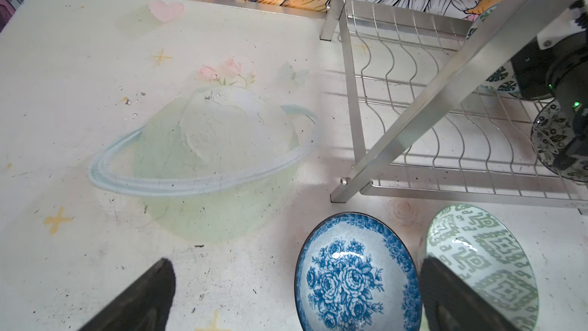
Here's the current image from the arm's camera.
To get the grey-green patterned bowl at column 467, row 238 more centred, should the arm rotate the camera a bit right? Return JSON.
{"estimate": "yes"}
If a printed copy of the photo were rotated by 180 degrees twice, where would the grey-green patterned bowl at column 467, row 238 be, left or right? Return JSON.
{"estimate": "right"}
